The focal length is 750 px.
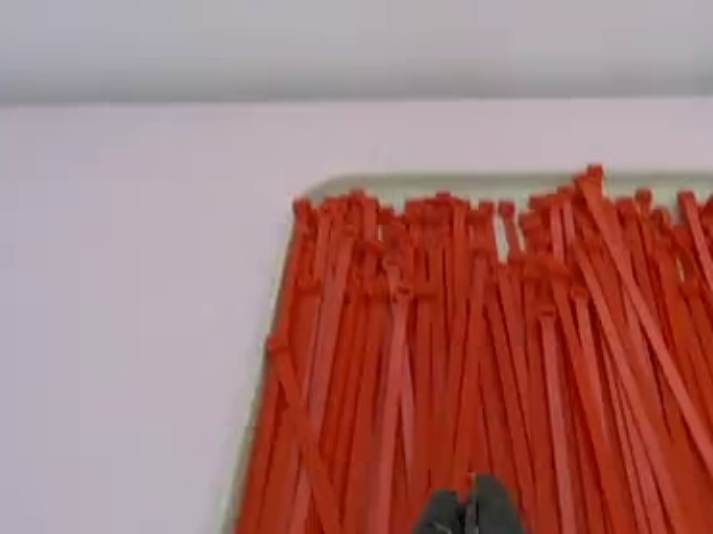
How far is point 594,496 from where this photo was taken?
0.27 meters

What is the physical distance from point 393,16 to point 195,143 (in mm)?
164

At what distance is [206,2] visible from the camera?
1.768 feet

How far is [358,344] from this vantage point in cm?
33.9

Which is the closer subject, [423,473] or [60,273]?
[423,473]

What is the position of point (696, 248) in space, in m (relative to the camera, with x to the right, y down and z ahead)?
(0.176, -0.009, 0.370)

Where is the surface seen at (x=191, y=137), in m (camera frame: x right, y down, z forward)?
(-0.108, -0.086, 0.517)

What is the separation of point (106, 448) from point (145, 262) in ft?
0.40

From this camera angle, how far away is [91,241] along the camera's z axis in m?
0.43

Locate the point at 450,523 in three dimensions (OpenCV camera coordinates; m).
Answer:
(0.010, 0.027, 0.080)

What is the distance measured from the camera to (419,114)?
1.722 ft

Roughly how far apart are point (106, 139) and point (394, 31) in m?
0.21

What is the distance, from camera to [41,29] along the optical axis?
560 millimetres

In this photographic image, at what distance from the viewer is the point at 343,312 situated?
13.98 inches

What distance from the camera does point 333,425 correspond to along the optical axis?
30.6cm

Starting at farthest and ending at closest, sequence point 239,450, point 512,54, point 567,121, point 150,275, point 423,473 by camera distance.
point 512,54
point 567,121
point 150,275
point 239,450
point 423,473

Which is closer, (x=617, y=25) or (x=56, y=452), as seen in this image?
(x=56, y=452)

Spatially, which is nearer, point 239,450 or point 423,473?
point 423,473

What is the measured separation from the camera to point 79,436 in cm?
32.3

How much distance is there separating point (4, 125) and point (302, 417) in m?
0.36

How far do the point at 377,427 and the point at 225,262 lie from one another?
0.471ft

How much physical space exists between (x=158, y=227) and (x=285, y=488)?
0.658 feet

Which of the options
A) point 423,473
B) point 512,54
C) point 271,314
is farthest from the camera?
point 512,54
